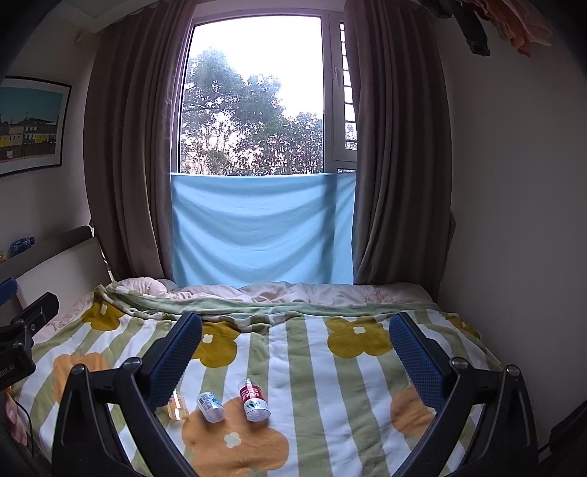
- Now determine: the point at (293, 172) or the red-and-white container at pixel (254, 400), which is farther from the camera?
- The point at (293, 172).
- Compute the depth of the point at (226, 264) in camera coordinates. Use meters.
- ~1.220 meters.
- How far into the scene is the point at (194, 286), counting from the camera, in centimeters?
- ~98.3 centimeters.
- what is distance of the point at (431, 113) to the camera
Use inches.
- ~32.6 inches.
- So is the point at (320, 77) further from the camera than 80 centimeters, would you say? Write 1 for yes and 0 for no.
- 1
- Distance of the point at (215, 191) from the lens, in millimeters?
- ~1105 millimeters.
